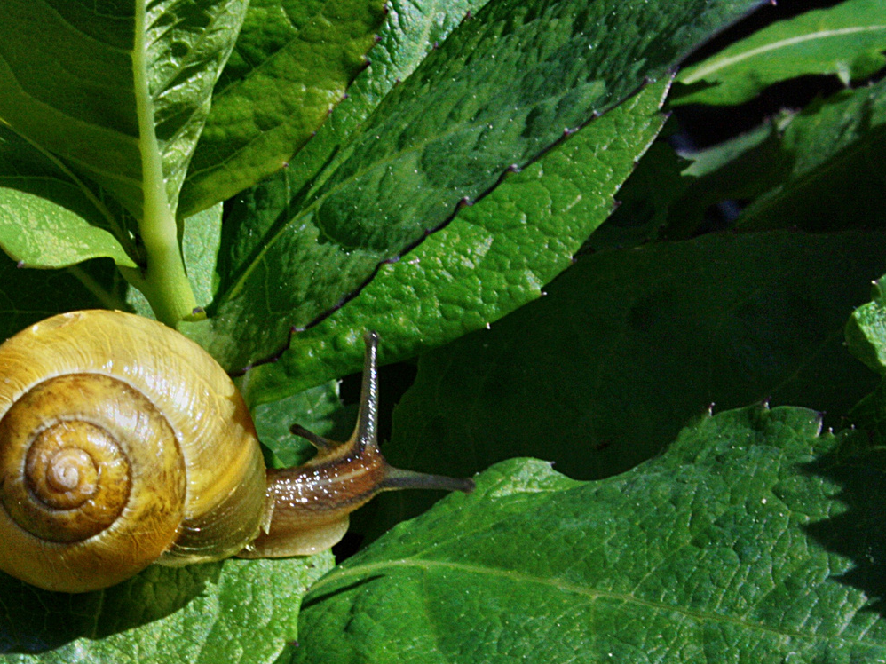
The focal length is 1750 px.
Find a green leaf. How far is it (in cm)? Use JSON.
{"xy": [478, 256], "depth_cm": 12.2}
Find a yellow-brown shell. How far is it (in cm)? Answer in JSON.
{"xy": [102, 453], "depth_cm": 11.8}
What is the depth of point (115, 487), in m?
0.117
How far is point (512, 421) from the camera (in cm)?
13.8
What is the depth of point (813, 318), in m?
0.132
